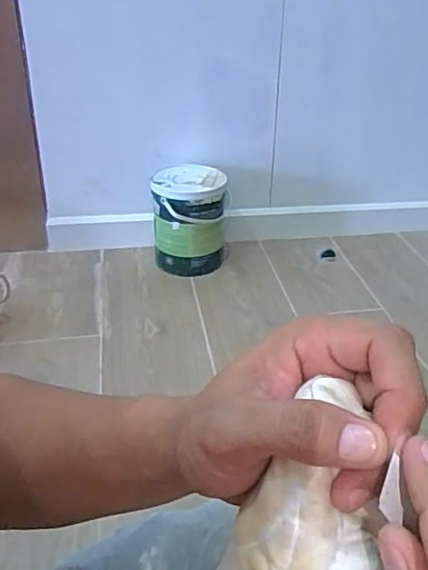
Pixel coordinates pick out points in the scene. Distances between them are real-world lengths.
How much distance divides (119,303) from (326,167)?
2.289 ft

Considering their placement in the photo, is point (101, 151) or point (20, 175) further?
point (20, 175)

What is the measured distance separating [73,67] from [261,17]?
47.3 cm

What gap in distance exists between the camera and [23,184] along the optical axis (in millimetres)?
1732

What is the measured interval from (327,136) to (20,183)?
933mm

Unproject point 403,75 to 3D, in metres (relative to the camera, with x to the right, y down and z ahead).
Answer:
(0.514, -0.571, 1.441)

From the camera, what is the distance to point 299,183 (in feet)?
4.962

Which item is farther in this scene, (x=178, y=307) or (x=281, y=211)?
(x=281, y=211)

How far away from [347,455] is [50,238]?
4.506 feet

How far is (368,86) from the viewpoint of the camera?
1457mm

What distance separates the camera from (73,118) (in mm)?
1410

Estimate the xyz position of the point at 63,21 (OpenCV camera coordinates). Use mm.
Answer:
(-349, -617, 1303)

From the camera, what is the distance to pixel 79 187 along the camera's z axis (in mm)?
1455

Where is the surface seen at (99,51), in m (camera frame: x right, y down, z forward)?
(-0.275, -0.566, 1.342)

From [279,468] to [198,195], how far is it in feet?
3.486

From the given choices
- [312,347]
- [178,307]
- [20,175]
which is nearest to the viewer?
[312,347]

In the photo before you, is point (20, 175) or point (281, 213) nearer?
point (281, 213)

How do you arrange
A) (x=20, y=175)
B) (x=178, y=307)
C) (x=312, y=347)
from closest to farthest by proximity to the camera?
(x=312, y=347)
(x=178, y=307)
(x=20, y=175)

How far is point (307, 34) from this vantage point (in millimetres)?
1339

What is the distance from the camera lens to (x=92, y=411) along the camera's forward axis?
0.351 meters

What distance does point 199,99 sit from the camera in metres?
1.381

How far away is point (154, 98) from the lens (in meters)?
1.394

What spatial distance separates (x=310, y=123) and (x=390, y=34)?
300mm
